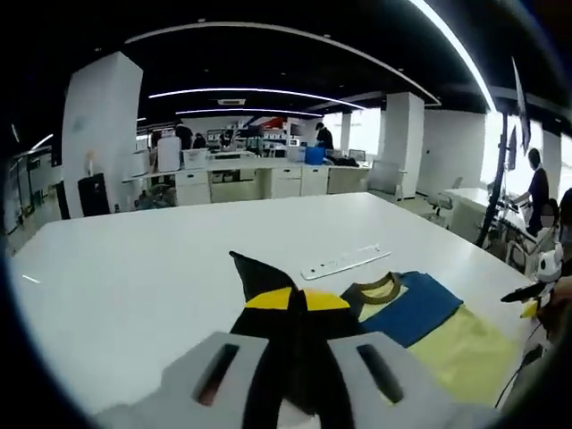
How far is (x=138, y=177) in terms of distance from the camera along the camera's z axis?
1.60 m

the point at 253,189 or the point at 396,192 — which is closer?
the point at 396,192

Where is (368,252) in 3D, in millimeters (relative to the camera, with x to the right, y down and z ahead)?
(221, 129, 525)

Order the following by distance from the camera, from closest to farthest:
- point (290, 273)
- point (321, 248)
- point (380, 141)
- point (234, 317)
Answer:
point (234, 317)
point (290, 273)
point (321, 248)
point (380, 141)

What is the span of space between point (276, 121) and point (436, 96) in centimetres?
479.1

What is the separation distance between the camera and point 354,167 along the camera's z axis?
8.767 feet

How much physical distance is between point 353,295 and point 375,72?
421.8 centimetres

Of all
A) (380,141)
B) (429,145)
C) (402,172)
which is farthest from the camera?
(380,141)

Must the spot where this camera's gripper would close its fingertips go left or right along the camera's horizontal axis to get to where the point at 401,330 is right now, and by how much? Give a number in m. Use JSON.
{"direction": "right", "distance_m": 0.199}

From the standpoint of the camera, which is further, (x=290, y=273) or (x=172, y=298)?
(x=290, y=273)

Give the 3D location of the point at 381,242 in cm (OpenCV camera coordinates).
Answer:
(28.9, 11.1, 57.8)

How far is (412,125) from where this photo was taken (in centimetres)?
342.6

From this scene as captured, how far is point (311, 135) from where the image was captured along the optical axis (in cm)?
567.4

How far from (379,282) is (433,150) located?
524.1 cm

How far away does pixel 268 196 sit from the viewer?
8.116 feet

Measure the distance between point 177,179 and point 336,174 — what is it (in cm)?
217.2

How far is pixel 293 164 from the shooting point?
253.0 centimetres

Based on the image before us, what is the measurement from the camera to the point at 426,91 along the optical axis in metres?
2.82

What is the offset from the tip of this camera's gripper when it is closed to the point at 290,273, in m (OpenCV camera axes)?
(-0.009, 0.101, 0.308)

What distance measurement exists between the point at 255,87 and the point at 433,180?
206.69 inches

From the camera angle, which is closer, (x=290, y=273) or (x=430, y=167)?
(x=290, y=273)

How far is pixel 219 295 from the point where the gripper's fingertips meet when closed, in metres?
0.29

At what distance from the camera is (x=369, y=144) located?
516.5 centimetres

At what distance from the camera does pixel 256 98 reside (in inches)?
212.85

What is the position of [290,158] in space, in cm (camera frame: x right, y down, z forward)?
(-6.3, -82.4, 298.8)

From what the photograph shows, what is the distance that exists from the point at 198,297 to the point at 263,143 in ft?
19.07

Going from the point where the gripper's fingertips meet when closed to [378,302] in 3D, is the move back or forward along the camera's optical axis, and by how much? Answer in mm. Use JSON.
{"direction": "forward", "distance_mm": 204}
